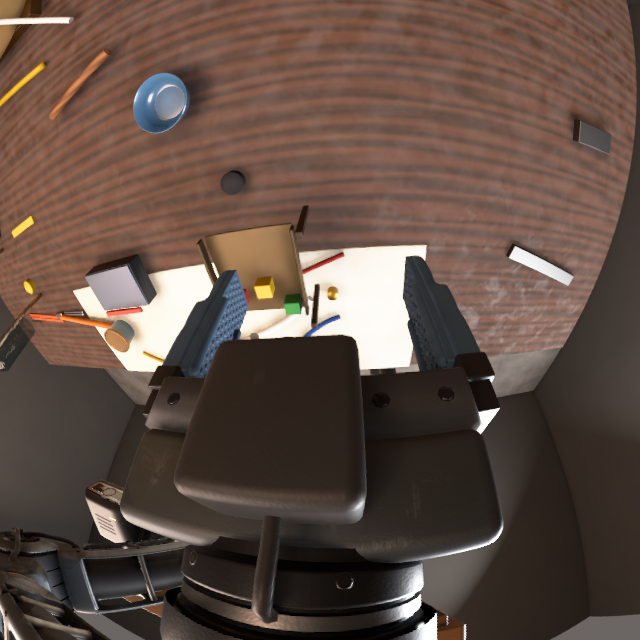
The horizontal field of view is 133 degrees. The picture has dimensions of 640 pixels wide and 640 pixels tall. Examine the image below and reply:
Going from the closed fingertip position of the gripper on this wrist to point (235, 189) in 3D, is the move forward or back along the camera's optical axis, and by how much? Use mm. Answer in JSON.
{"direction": "forward", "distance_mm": 276}

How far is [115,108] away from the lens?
317 millimetres

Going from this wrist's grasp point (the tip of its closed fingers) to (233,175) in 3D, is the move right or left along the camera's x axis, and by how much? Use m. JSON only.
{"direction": "left", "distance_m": 0.152}

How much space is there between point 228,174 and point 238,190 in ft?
0.116

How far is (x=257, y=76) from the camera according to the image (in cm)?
31.7

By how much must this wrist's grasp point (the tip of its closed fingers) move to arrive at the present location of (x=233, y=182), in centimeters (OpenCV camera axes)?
(-15.2, -21.8, 26.7)

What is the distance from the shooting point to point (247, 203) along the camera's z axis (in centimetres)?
47.5

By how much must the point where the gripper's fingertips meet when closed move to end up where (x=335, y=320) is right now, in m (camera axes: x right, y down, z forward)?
(0.035, 0.023, 0.482)

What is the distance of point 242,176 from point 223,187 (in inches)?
1.54

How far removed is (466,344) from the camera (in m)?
0.089

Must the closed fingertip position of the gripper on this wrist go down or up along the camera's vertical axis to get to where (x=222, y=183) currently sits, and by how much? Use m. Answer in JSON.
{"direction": "up", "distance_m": 0.220}

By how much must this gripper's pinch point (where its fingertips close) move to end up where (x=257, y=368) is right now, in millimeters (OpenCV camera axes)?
(-13, 31, -105)

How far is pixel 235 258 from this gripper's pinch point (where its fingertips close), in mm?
299

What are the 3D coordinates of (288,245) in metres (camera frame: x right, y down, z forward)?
(-0.047, -0.111, 0.397)

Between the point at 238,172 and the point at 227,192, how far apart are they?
4.1 cm

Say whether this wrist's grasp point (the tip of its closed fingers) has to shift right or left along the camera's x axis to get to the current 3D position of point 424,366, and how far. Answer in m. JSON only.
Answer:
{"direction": "right", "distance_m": 0.045}

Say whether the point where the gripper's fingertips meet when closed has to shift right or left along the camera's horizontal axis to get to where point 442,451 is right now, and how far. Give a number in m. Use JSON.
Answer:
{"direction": "right", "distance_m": 0.027}

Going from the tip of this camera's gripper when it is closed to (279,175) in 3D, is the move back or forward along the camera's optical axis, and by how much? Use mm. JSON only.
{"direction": "forward", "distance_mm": 283}

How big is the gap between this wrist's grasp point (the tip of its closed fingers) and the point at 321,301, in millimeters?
462

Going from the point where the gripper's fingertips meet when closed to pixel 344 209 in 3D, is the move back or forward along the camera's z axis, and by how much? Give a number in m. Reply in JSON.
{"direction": "forward", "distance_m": 0.323}
